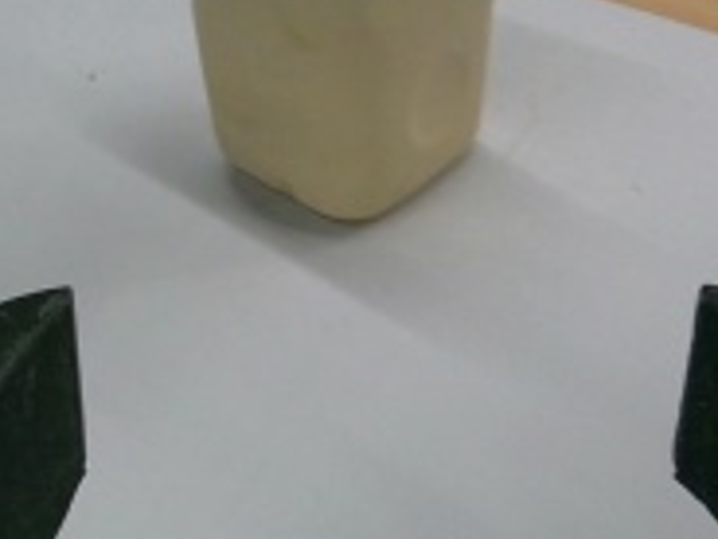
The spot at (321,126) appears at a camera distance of 26.7 centimeters.
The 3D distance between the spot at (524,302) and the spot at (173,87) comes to 19.0 centimeters.
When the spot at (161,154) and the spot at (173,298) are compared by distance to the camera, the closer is the spot at (173,298).
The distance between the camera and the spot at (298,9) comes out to 24.3 centimeters.
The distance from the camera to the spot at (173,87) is 37.2 centimeters.
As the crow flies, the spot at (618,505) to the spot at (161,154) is 21.4 centimeters.
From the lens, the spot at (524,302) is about 27.3 centimeters away.
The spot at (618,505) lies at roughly 22.2 centimeters from the camera.
